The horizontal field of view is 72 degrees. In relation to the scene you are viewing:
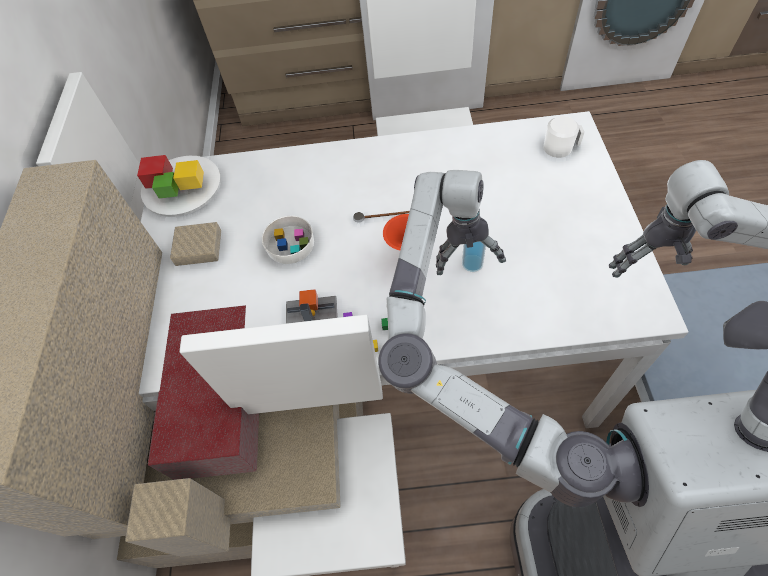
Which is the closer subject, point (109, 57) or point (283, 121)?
point (109, 57)

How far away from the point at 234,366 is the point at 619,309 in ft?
3.204

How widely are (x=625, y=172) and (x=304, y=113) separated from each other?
1.735 metres

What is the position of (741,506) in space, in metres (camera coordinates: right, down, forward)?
(0.511, 0.312, 0.760)

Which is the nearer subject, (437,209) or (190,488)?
(437,209)

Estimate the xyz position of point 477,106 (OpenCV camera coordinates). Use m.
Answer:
(0.521, -1.012, 2.961)

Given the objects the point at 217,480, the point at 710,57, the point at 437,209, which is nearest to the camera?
the point at 437,209

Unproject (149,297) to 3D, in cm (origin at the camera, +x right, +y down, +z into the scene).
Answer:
(-65.5, 2.7, 148.3)

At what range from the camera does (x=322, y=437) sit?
146.9cm

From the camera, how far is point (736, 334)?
0.725 meters

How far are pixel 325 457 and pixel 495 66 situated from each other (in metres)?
2.307

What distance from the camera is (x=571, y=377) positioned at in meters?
2.095

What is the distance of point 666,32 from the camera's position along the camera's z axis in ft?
8.904

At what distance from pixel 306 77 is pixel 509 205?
1655mm

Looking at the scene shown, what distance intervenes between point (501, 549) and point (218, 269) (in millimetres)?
1305

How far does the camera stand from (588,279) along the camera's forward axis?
1.446m

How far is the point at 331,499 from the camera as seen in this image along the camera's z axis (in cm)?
138.0

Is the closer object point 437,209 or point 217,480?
point 437,209

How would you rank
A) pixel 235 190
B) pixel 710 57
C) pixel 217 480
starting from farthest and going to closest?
1. pixel 710 57
2. pixel 235 190
3. pixel 217 480

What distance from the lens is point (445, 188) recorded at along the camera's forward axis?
3.484 ft

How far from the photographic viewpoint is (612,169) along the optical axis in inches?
65.03

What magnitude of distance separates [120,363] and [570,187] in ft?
4.423

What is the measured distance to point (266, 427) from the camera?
1.495 meters
